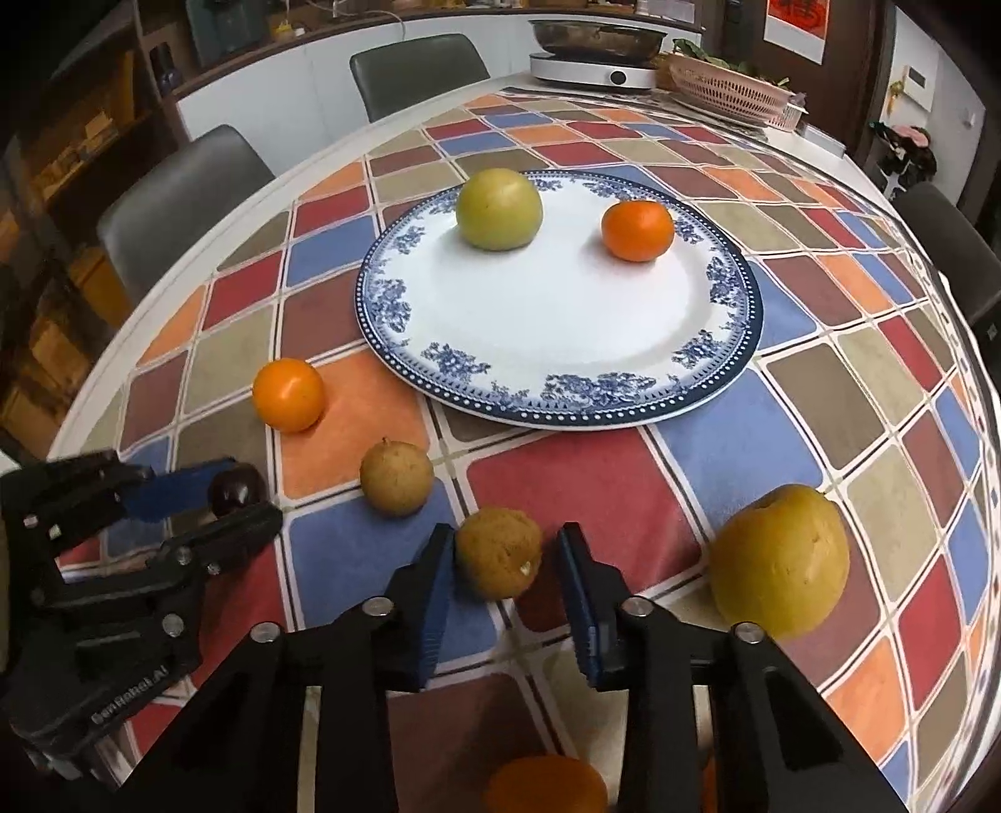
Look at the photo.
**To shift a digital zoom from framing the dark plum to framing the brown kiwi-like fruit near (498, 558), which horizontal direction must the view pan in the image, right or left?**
right

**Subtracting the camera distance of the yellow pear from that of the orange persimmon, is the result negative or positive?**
positive

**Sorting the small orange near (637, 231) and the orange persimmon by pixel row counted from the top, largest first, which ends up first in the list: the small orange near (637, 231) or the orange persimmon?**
the orange persimmon

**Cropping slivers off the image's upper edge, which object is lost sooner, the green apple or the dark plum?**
the green apple

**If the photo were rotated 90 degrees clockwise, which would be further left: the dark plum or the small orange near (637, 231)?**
the dark plum

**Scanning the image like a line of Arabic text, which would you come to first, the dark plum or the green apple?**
the green apple

